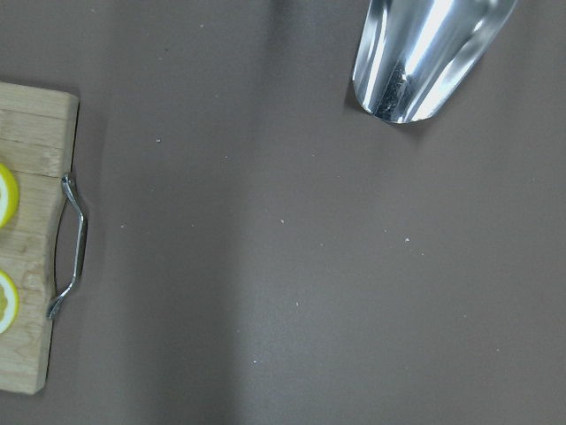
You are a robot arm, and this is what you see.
> What is the depth value of the surface at (481, 382)?
From where the picture was taken, the surface at (481, 382) is about 34.6 cm away.
> I'd like the distance from the camera to the surface at (36, 310).
Relative to the camera, the surface at (36, 310) sits at a depth of 32.6 cm.
> The surface at (16, 312) — depth?
The photo places the surface at (16, 312) at a depth of 32.3 cm.
> The surface at (16, 312) from the surface at (481, 382), distance?
The surface at (16, 312) and the surface at (481, 382) sit about 38.6 cm from each other.
